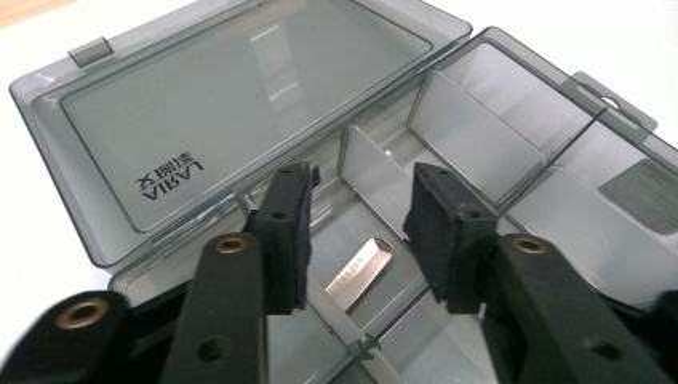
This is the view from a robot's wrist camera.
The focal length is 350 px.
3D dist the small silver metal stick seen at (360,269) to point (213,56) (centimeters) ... 14.5
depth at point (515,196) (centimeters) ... 13.4
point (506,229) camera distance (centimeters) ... 16.2
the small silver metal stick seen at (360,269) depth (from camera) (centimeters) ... 14.8
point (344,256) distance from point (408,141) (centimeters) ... 7.1
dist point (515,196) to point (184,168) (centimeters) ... 13.5
